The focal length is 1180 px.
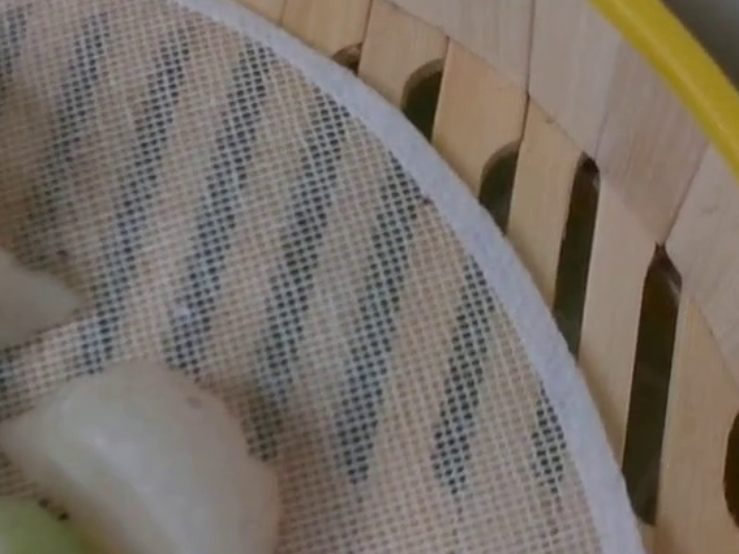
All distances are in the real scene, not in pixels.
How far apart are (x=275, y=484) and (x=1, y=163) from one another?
63 millimetres

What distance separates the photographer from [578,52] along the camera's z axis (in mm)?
164

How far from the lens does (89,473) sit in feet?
0.49

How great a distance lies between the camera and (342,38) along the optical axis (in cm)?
18.3

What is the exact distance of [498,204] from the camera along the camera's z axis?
0.17 meters

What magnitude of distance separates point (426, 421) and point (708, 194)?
1.90 inches

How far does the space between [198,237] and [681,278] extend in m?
0.07

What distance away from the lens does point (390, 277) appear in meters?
0.17

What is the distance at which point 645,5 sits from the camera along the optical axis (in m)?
0.15

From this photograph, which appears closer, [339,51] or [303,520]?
[303,520]

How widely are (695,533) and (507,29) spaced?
7.5cm

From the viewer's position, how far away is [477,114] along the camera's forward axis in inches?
6.95

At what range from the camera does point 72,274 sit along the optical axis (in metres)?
0.16

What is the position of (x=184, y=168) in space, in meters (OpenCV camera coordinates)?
(-0.027, -0.016, 0.173)

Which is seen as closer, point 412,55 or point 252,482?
point 252,482

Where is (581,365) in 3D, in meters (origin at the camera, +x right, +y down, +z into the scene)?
(0.029, 0.012, 0.161)

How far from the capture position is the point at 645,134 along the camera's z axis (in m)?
0.16

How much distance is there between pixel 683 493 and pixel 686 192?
40 millimetres

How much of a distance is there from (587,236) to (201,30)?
0.07 meters

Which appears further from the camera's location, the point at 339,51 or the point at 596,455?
the point at 339,51

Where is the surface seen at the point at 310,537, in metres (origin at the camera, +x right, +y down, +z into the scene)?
(-0.008, 0.035, 0.155)
